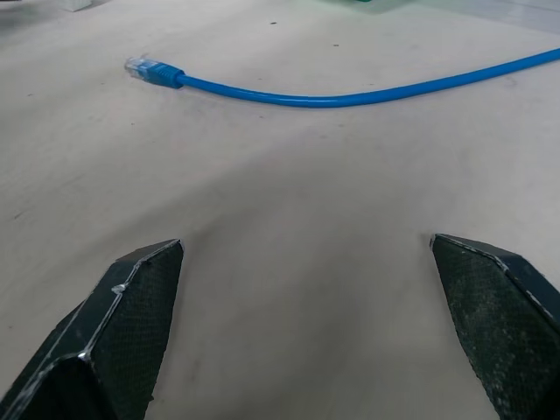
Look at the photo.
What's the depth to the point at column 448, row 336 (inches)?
3.5
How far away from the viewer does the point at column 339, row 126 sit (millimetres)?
147
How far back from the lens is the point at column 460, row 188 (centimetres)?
11.9
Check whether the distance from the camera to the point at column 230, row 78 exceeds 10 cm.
Yes.
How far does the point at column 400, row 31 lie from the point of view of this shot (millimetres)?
203
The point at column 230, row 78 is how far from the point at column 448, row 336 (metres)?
0.157
